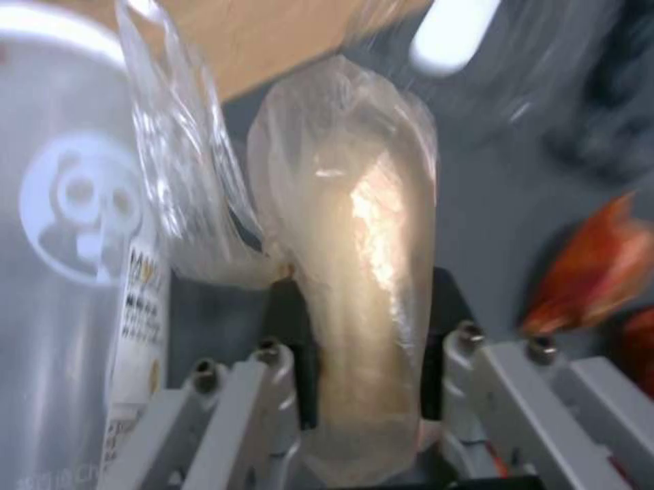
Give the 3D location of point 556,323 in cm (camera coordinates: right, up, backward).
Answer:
(9.4, -2.3, -13.5)

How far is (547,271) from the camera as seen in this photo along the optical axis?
145 mm

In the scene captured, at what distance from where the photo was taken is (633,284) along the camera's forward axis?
0.12m

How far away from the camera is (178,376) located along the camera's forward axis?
16.4 centimetres

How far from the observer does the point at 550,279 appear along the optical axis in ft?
0.46

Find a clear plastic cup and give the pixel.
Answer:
(68, 273)

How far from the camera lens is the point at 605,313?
0.403 ft

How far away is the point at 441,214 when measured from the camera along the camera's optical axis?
16.5 cm

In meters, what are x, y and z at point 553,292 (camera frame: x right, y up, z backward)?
(0.095, -0.014, -0.137)

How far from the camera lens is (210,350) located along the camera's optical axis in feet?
0.54

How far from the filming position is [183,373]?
16.4 centimetres
